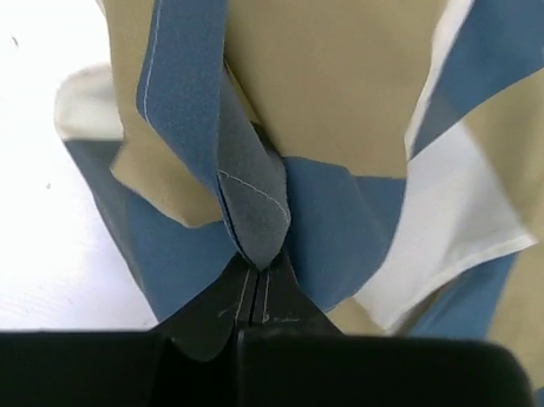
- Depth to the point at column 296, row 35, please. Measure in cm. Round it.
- Around 22 centimetres.
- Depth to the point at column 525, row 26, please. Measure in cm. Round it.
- Around 28 centimetres.
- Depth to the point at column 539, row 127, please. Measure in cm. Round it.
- Around 30 centimetres.
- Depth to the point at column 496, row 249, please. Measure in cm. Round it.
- Around 32 centimetres.
